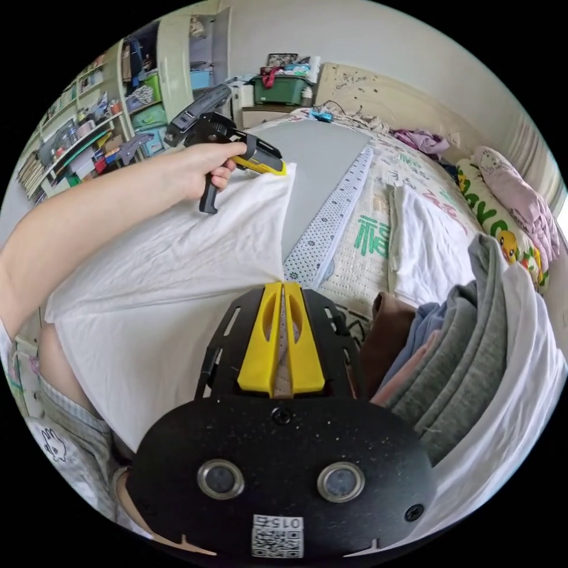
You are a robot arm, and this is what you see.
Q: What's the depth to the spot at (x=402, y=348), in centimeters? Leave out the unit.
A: 16.1
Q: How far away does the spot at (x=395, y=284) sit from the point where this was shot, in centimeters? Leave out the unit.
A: 22.2
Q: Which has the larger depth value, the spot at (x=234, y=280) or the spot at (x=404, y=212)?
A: spot at (x=404, y=212)
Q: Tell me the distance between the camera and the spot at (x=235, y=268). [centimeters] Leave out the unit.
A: 22.4
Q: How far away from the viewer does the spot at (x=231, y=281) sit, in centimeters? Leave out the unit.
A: 21.5
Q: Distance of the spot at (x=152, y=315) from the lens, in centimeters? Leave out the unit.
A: 18.6
